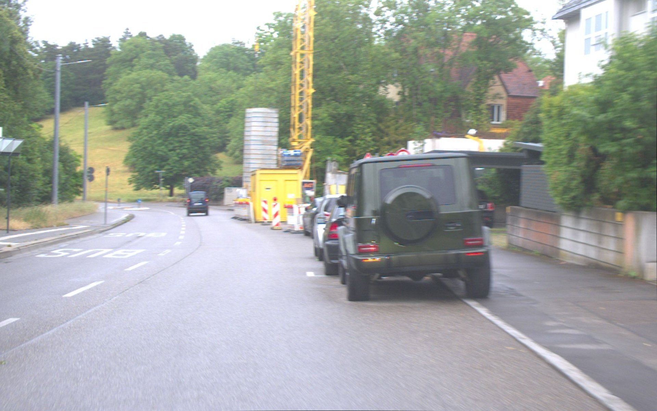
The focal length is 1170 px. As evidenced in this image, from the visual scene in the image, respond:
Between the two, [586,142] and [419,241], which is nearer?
[419,241]

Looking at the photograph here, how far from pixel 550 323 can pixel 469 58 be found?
67.2m

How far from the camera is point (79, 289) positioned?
1827 cm

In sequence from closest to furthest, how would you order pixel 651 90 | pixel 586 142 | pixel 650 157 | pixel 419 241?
pixel 419 241 → pixel 651 90 → pixel 650 157 → pixel 586 142

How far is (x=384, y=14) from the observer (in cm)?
7720

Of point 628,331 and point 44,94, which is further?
point 44,94

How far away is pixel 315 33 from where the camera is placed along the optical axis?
72.8 m

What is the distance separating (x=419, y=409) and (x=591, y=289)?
30.2ft

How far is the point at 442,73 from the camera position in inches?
3011

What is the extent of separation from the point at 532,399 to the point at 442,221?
21.6ft

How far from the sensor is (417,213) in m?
15.1

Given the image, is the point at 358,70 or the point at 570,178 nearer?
the point at 570,178

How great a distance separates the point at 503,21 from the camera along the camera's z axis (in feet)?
258

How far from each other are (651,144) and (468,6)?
6020 centimetres

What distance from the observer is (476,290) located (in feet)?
52.7

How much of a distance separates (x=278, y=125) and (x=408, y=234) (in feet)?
185

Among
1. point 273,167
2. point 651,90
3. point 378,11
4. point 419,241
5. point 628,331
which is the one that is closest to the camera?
point 628,331

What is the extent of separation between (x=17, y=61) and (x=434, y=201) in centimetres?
5102

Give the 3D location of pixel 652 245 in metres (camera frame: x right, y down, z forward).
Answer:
(5.00, 0.67, 18.00)

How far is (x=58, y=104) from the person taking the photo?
250 feet

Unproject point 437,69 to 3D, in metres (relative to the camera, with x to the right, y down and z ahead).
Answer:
(7.26, -8.58, 76.82)

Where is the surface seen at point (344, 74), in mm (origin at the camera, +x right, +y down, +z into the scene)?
(1180, -8326, 77512)

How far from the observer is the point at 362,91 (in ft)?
255
